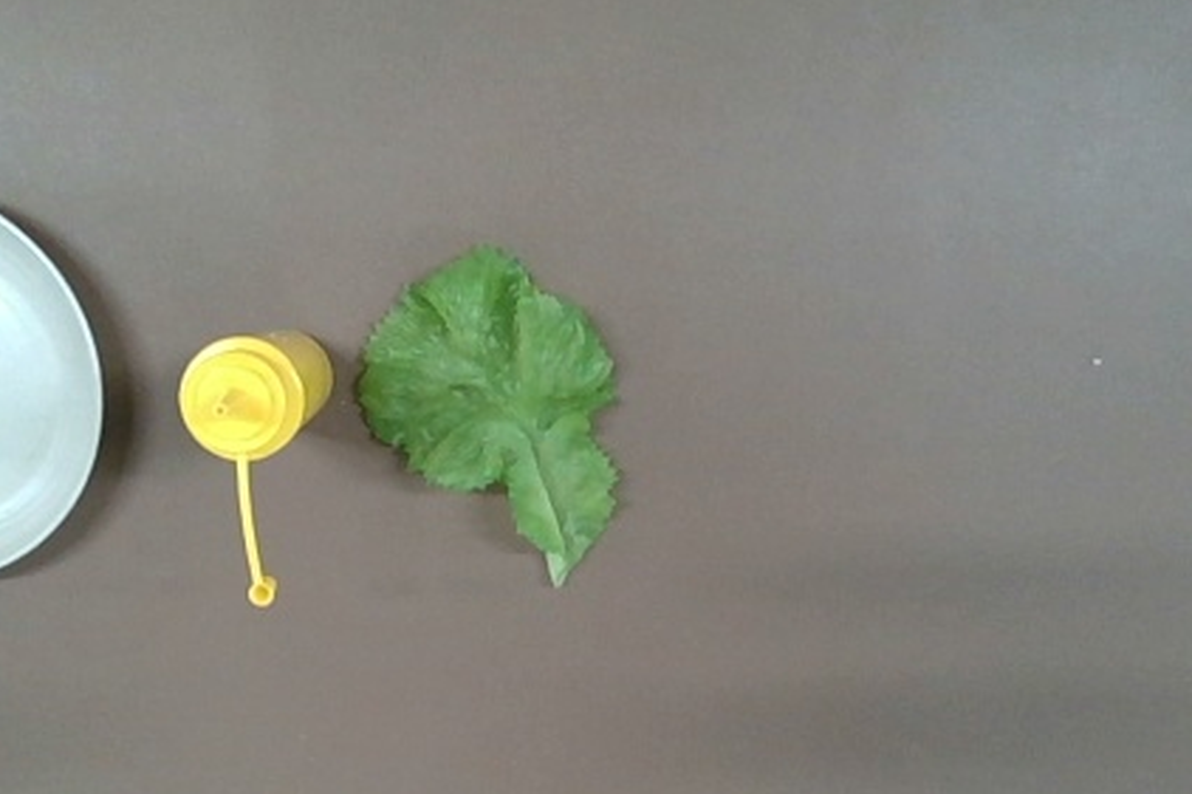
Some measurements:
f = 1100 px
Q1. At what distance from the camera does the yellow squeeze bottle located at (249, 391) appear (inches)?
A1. 16.0

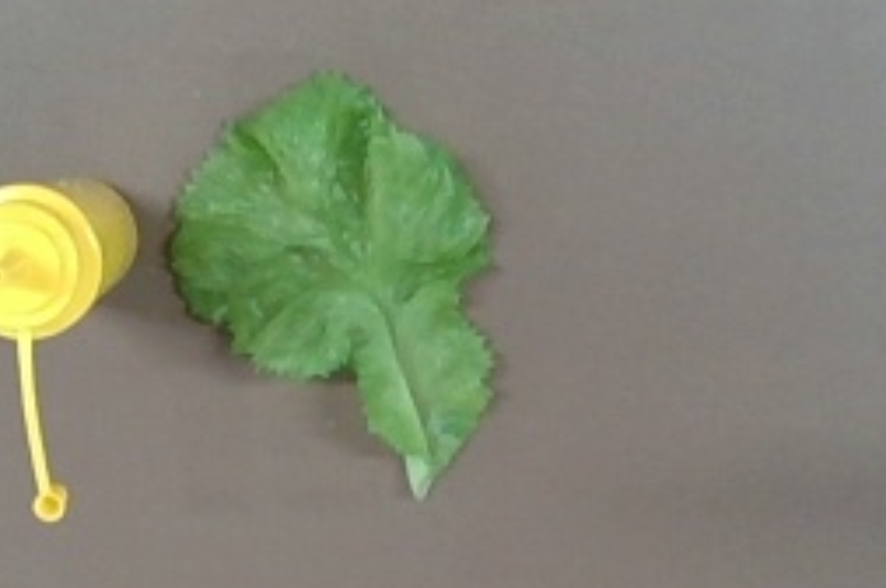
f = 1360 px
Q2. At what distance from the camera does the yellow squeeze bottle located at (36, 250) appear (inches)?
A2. 15.8

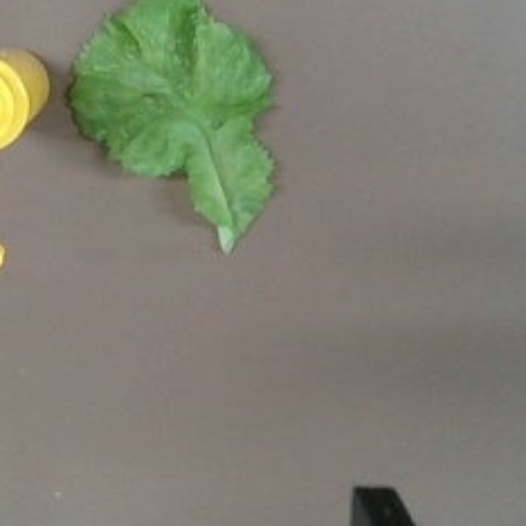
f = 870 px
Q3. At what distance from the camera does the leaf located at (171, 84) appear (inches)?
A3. 21.5

